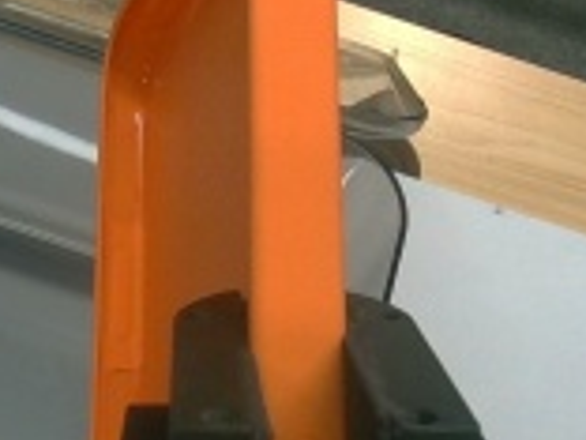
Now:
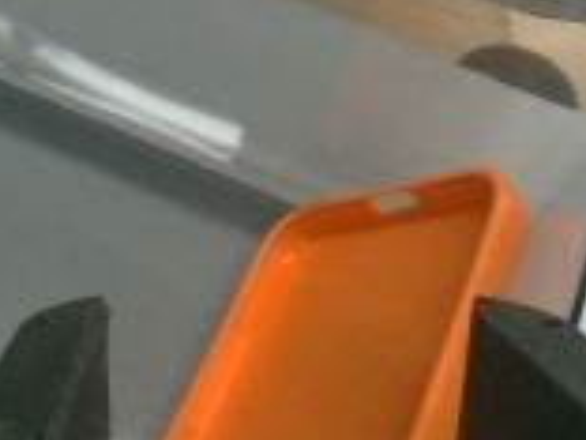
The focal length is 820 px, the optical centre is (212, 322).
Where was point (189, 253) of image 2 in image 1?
[83, 335]
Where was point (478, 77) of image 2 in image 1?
hidden
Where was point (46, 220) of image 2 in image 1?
out of view
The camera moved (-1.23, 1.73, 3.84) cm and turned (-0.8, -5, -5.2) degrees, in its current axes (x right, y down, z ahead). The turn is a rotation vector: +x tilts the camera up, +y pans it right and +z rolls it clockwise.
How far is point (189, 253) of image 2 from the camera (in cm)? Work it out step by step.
Match in image 1: (83, 335)
Lens distortion: small
Corrected for the turn = (83, 335) rotated by (0.8, 5, 5.2) degrees = (155, 315)
Parallax in y = 315 - 253 = 62 px
Pixels from centre = 315 - 322 = -7 px
Depth = (focal length * move down - pixels from centre * move ahead) / parallax = (820 * 1.73 - (-7) * 3.84) / 62 = (1418.6 - (-26.88)) / 62 = 1445.48 / 62 = 23.3 cm
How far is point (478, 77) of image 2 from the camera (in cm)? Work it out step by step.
Match in image 1: hidden, so can't triangulate
Estimated depth ≈ 26.8 cm
